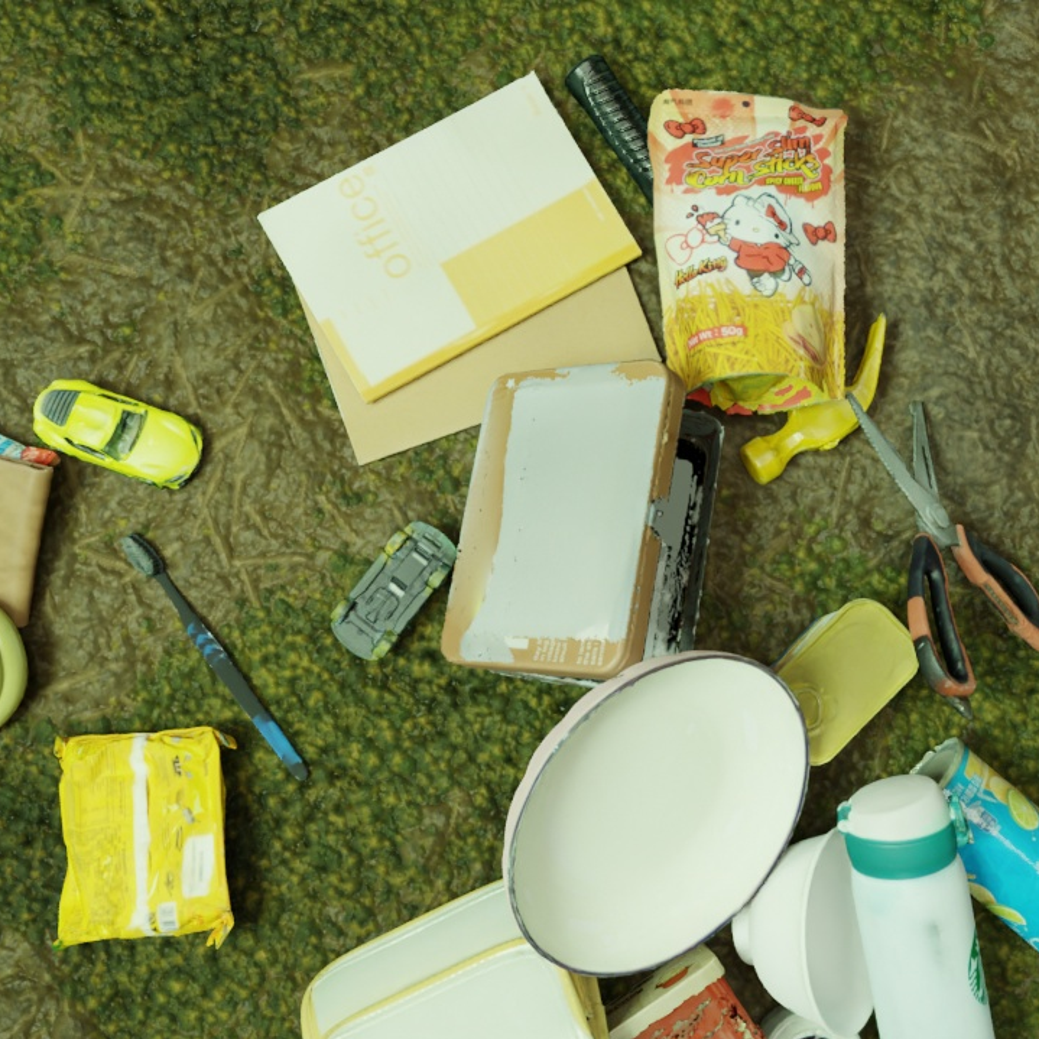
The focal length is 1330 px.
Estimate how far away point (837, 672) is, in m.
0.776
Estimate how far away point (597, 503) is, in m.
0.692
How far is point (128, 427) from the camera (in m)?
0.810
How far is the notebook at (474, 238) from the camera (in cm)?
85.9
